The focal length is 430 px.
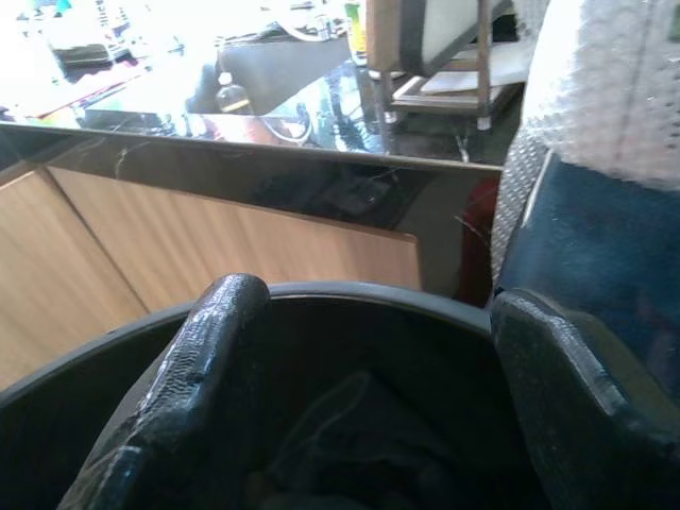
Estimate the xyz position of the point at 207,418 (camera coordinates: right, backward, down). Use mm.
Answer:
(-19, -60, 23)

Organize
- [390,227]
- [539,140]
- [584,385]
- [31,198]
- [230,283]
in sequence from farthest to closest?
1. [31,198]
2. [390,227]
3. [539,140]
4. [230,283]
5. [584,385]

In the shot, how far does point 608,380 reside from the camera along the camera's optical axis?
0.204 ft

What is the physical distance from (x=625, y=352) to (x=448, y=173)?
31.6 centimetres

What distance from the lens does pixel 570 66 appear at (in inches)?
7.74

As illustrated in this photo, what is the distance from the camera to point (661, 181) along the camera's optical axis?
190 millimetres

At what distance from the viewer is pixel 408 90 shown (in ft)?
1.445

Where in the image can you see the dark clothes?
(361,436)

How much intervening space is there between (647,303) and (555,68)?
0.135 meters

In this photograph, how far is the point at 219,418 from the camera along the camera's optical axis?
63 mm

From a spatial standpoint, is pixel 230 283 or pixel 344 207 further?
pixel 344 207

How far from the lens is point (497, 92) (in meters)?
0.388

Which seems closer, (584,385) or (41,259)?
(584,385)

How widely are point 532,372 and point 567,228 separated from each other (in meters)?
0.209

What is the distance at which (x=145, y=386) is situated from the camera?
0.201ft

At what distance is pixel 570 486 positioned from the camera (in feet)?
0.225

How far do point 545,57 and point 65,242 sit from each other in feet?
3.380

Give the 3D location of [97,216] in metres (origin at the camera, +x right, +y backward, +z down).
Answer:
(-0.525, -0.918, -0.082)
